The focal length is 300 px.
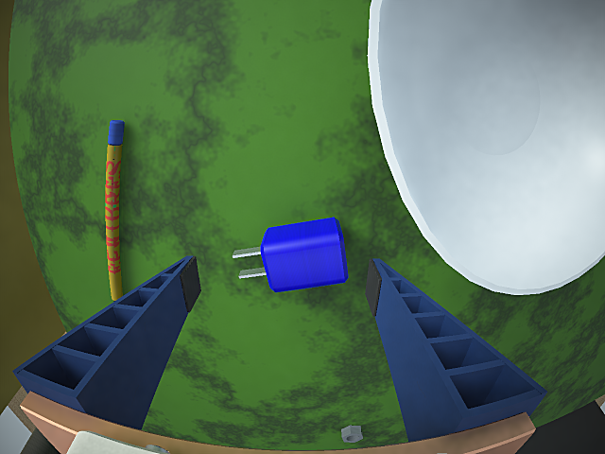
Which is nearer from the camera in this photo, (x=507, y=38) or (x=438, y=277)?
(x=507, y=38)

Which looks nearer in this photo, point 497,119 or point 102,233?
point 497,119

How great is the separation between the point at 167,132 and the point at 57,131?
0.088m

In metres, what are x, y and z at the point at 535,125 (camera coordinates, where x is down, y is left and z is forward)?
(-0.062, -0.141, 0.134)

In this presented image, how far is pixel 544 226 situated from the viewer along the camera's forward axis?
0.421 ft

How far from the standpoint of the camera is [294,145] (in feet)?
0.487

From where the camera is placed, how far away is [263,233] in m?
0.167

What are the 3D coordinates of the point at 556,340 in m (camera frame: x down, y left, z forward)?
(0.114, -0.256, 0.208)

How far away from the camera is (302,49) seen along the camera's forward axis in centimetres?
13.0

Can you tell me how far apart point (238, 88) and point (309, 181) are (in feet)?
0.200

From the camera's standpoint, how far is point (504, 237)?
0.426 ft

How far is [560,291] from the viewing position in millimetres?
185

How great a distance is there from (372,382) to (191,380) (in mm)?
152

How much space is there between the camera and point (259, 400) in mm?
226

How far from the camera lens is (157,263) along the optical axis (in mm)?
176

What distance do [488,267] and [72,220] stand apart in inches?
9.83

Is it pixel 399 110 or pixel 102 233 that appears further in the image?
pixel 102 233
